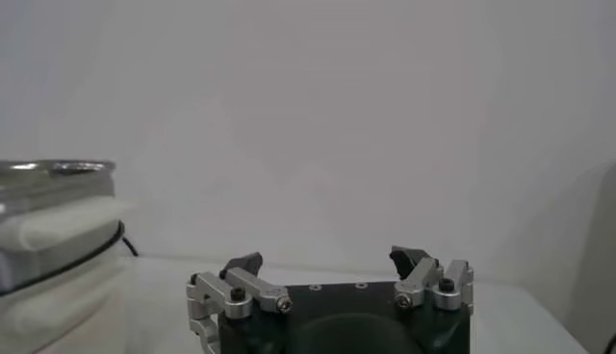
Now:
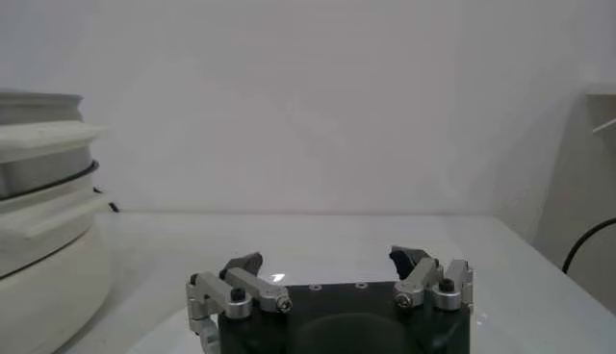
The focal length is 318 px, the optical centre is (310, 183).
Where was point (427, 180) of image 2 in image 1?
[450, 247]
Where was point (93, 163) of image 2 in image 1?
[119, 227]
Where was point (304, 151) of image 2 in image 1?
[325, 210]
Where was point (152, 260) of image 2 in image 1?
[166, 318]
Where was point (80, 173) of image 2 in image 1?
[108, 243]
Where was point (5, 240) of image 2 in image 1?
[30, 327]
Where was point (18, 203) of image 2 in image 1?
[47, 285]
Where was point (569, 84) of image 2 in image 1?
[601, 161]
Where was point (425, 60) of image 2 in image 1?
[451, 129]
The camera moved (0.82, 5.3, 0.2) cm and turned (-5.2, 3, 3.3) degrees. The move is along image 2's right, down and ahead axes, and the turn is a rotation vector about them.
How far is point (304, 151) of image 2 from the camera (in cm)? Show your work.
In image 1: (325, 210)
Lens distortion: small
Without the rotation = (325, 210) rotated by (5.2, -3, -3.3) degrees = (309, 181)
Shift in y = 181 − 151 = 30 px
Pixels from centre = 181 − 183 = -2 px
Depth = (focal length × move down − pixels from centre × move ahead) ÷ shift = (318 × 5.3 − (-2) × 0.2) ÷ 30 = (1685.4 − (-0.4)) ÷ 30 = 1685.8 ÷ 30 = 56.2 cm
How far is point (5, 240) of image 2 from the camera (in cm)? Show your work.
In image 1: (30, 327)
Lens distortion: small
Without the rotation = (30, 327) rotated by (5.2, -3, -3.3) degrees = (19, 316)
Shift in y = 316 − 240 = 76 px
Pixels from centre = 316 − 183 = 133 px
Depth = (focal length × move down − pixels from centre × move ahead) ÷ shift = (318 × 5.3 − 133 × 0.2) ÷ 76 = (1685.4 − 26.6) ÷ 76 = 1658.8 ÷ 76 = 21.8 cm
